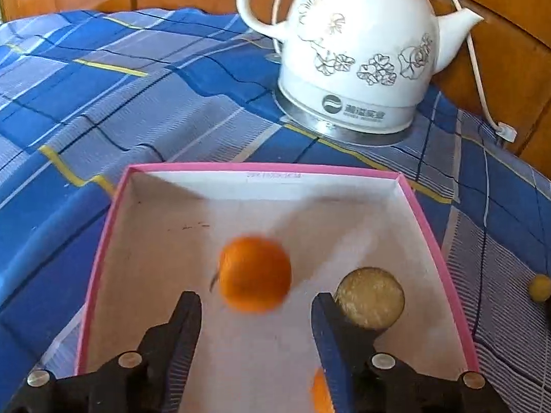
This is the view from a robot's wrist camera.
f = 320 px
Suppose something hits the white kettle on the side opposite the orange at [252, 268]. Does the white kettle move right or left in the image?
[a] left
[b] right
a
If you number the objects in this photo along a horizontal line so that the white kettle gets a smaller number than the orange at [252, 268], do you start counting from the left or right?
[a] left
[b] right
b
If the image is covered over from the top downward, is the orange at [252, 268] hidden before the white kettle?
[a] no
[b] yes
a
